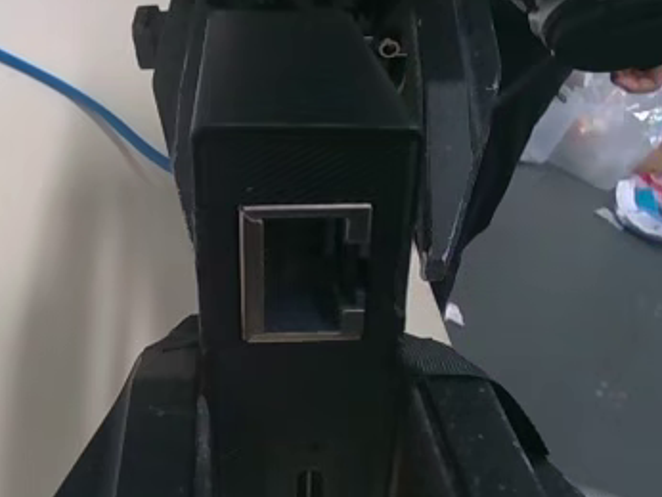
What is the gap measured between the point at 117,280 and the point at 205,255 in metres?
0.204

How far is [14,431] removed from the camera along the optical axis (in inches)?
7.88

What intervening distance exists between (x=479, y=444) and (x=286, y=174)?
0.101ft

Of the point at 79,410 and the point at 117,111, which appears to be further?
the point at 117,111

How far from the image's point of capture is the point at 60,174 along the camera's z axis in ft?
1.023

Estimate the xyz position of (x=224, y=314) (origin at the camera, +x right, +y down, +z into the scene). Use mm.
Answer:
(-11, 7, 76)

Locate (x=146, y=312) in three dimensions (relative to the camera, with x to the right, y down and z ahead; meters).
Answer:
(-0.065, 0.023, 0.259)

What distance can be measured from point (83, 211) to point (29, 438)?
0.118 meters

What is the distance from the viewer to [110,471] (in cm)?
6.5

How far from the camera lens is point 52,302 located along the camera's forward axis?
24.6cm

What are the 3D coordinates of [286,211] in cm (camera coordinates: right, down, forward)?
(-0.4, -0.4, 7.2)

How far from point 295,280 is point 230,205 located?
10 mm

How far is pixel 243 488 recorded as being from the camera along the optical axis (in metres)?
0.084

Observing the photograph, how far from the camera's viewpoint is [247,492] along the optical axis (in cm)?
8.4

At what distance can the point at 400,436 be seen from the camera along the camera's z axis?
8.2 centimetres

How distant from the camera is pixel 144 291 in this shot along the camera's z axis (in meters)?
0.268

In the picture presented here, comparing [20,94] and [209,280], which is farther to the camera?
[20,94]

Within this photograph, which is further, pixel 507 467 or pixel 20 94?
pixel 20 94

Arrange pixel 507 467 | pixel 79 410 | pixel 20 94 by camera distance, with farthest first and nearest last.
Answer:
pixel 20 94 → pixel 79 410 → pixel 507 467

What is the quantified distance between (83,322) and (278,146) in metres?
0.191

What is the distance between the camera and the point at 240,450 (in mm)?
82

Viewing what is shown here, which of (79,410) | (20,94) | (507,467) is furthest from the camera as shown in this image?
(20,94)

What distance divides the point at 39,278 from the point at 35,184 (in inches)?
2.44
